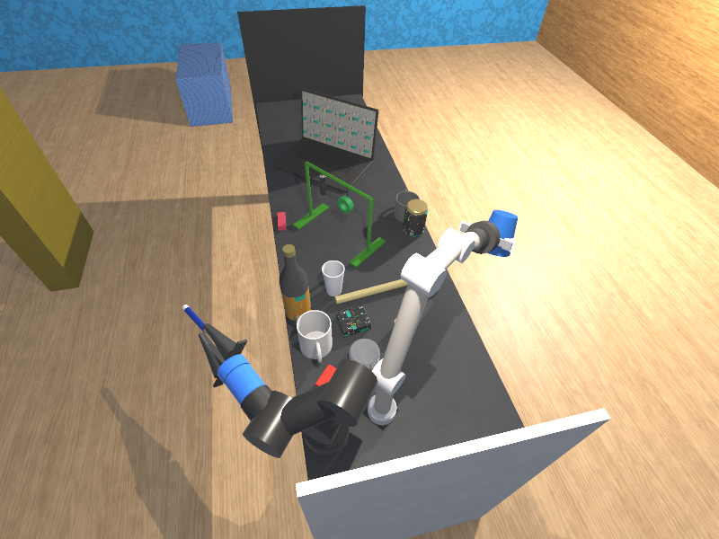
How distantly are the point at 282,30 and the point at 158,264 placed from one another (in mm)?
1338

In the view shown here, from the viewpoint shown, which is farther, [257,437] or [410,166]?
[410,166]

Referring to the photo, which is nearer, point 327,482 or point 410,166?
point 327,482

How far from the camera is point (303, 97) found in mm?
1714

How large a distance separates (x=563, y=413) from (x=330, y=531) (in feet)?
3.946

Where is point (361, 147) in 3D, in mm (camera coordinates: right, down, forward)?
(10, -518, 1730)

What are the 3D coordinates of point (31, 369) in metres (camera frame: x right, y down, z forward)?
(-1.441, 0.440, 1.785)

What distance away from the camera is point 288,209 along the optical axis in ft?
5.059

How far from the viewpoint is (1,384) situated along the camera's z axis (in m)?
1.737

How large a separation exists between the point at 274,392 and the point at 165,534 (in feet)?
3.404

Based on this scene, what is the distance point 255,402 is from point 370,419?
35.6 centimetres

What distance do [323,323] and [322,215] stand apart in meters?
0.519

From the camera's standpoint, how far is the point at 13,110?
1770mm

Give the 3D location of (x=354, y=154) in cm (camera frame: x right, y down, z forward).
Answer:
(-2.1, -50.1, 176.7)

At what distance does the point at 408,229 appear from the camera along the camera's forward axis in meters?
1.441

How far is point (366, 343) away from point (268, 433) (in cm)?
44.6

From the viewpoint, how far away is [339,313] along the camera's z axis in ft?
3.953

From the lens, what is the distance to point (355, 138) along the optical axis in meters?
1.718

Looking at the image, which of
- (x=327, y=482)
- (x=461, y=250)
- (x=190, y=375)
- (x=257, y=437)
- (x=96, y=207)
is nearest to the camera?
(x=327, y=482)

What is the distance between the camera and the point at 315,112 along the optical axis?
1.731m

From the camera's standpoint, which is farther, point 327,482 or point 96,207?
point 96,207

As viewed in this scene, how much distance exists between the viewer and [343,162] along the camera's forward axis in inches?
68.16

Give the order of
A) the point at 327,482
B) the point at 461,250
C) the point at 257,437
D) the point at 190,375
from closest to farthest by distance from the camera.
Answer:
the point at 327,482
the point at 257,437
the point at 461,250
the point at 190,375
